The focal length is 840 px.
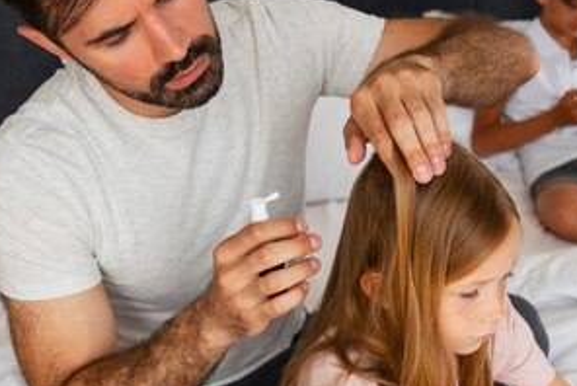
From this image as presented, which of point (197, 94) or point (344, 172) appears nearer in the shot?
point (197, 94)

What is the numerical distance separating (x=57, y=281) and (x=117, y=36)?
0.31 m

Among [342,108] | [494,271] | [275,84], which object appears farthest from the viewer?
[342,108]

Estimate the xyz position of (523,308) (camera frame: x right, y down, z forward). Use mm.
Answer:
(375, 185, 1306)

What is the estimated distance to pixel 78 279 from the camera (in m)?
1.09

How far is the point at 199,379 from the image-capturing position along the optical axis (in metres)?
1.02

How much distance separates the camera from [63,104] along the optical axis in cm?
116

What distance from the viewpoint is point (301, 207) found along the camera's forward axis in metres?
1.37

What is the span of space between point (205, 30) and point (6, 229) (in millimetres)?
350

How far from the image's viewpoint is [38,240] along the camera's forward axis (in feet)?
3.55

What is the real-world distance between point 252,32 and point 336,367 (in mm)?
549

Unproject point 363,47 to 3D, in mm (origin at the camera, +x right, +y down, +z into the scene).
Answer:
(120, -229, 1329)

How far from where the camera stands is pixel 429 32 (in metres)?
1.35

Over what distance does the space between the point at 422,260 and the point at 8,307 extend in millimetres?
540

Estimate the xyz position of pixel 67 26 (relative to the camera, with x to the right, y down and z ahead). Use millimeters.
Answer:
(-250, -189, 996)

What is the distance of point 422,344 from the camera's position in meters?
0.94

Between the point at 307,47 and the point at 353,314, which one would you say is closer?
the point at 353,314

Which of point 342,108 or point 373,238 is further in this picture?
point 342,108

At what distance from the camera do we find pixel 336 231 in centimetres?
186

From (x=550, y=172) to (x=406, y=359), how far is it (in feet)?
3.97

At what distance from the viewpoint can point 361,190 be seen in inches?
38.5

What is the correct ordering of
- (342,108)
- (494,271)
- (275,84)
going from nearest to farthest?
(494,271) < (275,84) < (342,108)

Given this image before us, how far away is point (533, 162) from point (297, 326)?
0.98 m
